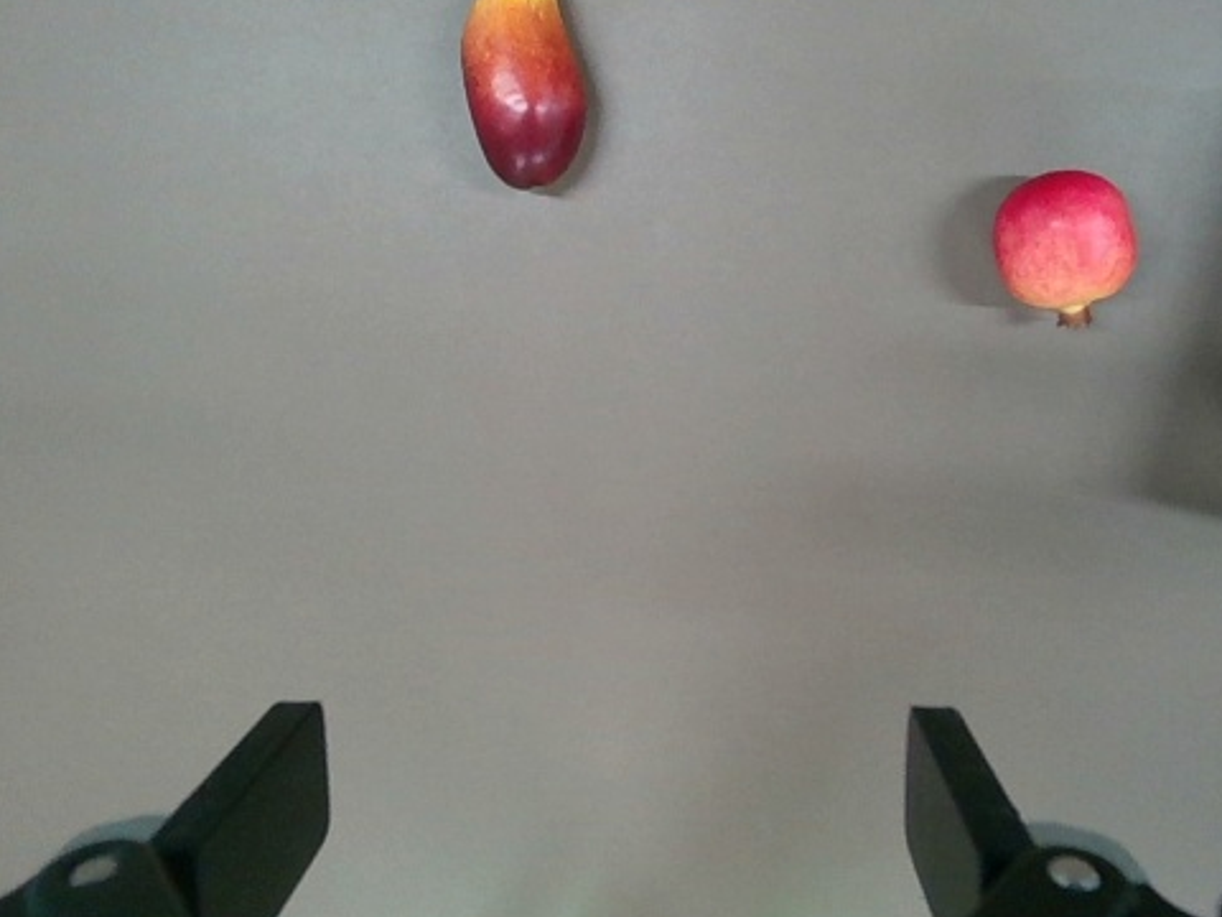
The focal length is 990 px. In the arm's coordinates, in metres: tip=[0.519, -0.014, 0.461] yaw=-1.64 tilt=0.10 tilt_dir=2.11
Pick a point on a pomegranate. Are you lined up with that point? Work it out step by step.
Pomegranate: at (1062, 243)
Spot straight below the gripper: (723, 375)
Error right in the picture: about 0.186 m
Error up in the picture: about 0.080 m
Picture right, in the arm's axes = (cos(yaw), sin(yaw)) = (cos(-1.64), sin(-1.64)) = (-0.069, -0.998)
Picture up, in the arm's axes = (-sin(yaw), cos(yaw)) = (0.998, -0.069)
Move = error right * picture right + error up * picture up = 0.186 * (-0.069, -0.998) + 0.080 * (0.998, -0.069) = (0.067, -0.191) m
New position = tip + move = (0.519, -0.014) + (0.067, -0.191) = (0.586, -0.205) m
Distance to move = sqrt(0.067^2 + (-0.191)^2) = 0.202 m
Lined up (within 0.02 m)? 0.202 >= 0.02, so no
